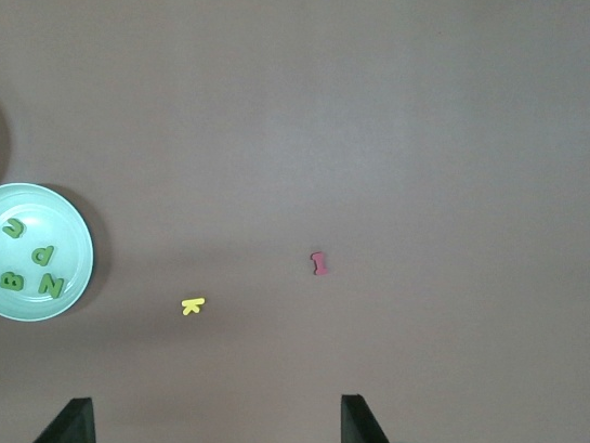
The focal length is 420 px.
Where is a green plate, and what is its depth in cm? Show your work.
Position in the image: (23, 242)
Endpoints: (24, 183), (24, 321)
Apparent size = 321 - 183 = 138 px
Physical size ≈ 19.9 cm
Depth = focal length × physical size / apparent size = 420 × 19.9 / 138 = 60.6 cm
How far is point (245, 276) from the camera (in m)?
0.615
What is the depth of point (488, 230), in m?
0.600
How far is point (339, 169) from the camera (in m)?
0.594
